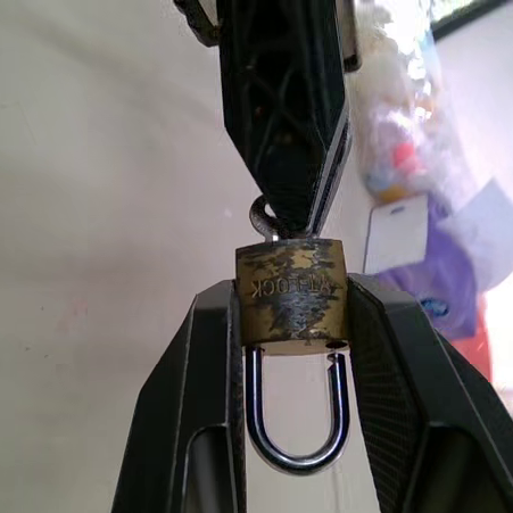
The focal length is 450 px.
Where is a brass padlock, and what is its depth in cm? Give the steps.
Location: (290, 279)
Opposite edges: (290, 239), (294, 354)
Size in the image = √((294 − 290)² + (354 − 239)²) = 115 px
Real size ≈ 2.4 cm
Depth = focal length × real size / size in the image = 450 × 2.4 / 115 = 9.4 cm
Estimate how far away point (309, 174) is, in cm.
10.1
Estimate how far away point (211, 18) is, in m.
0.123
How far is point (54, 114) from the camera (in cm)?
19.4
